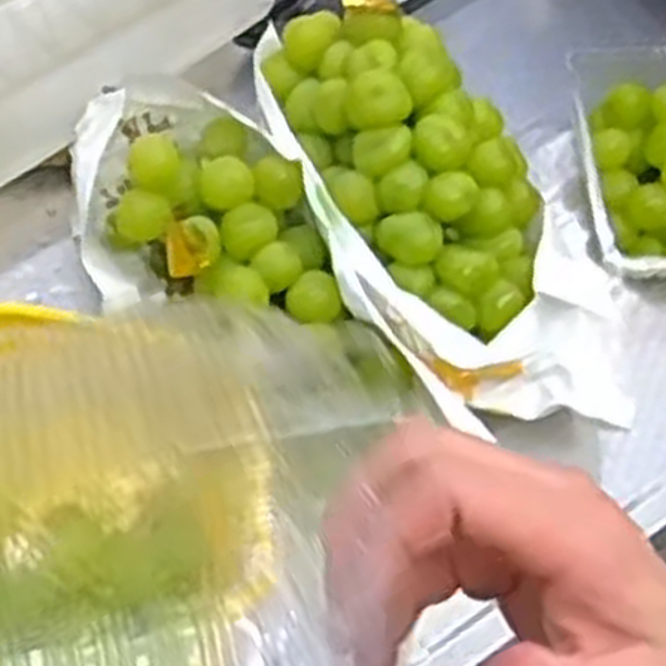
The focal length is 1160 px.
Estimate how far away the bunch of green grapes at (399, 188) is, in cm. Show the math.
Endpoints: (302, 12), (528, 304)
Physical size: about 20.3 cm
Apparent size = sqrt((528 - 302)^2 + (304 - 12)^2) = 369 px
Depth = focal length * physical size / apparent size = 1160 * 20.3 / 369 = 63.8 cm
